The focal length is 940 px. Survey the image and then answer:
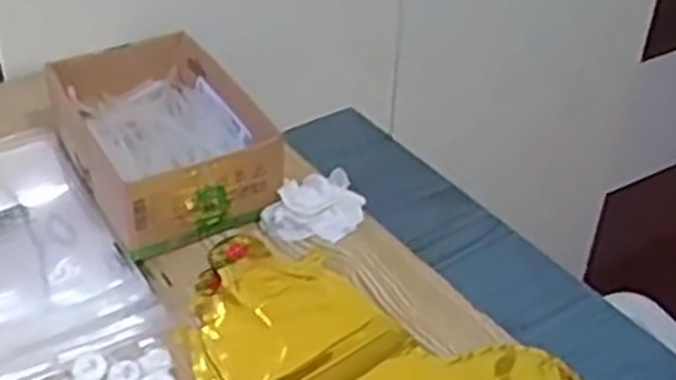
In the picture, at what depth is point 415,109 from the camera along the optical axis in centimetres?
182.2

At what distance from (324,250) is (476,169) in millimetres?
1238

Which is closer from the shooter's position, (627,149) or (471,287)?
(471,287)

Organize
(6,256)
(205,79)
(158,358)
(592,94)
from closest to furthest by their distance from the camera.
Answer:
1. (158,358)
2. (6,256)
3. (205,79)
4. (592,94)

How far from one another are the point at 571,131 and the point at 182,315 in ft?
4.033

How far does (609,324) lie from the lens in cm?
68.1

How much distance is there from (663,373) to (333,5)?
805mm

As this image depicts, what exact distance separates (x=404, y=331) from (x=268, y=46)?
87.2 centimetres

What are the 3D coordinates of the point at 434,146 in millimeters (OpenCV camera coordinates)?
(190, -86, 1855)

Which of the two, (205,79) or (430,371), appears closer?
(430,371)

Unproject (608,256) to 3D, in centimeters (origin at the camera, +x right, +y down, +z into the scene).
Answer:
(54.0, 13.2, 188.3)

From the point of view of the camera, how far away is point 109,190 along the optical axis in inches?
26.87

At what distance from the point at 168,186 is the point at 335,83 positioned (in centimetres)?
81.5

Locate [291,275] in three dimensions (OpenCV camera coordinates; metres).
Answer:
(-0.033, 0.061, 0.668)

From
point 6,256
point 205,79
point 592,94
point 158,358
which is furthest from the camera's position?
point 592,94

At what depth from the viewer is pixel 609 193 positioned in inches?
71.20

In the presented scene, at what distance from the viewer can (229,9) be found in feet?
4.561

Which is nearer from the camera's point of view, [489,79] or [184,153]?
[184,153]

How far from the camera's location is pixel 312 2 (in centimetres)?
133.5

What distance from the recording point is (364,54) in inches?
54.18

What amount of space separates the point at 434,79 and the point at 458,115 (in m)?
0.082

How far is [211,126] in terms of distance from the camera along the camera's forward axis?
0.738 m

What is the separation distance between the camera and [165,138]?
2.421 ft
